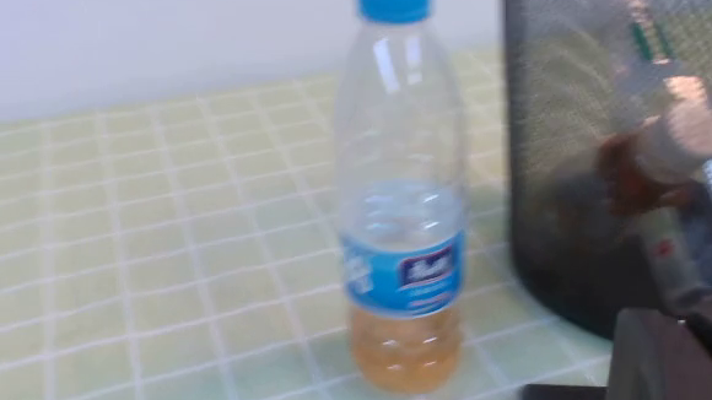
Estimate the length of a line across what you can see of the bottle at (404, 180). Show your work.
Actual size ≈ 6.0 cm
Edges: (336, 180), (463, 180)
Size in the image = 463 − 336 = 127 px
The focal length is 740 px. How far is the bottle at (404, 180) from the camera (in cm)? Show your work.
Depth = focal length × actual size / size in the image = 740 × 6.0 / 127 = 35.0 cm
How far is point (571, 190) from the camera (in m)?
0.437
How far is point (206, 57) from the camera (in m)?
0.725
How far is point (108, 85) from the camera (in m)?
0.709
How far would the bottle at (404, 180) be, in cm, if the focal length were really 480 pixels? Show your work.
Depth = focal length × actual size / size in the image = 480 × 6.0 / 127 = 22.7 cm
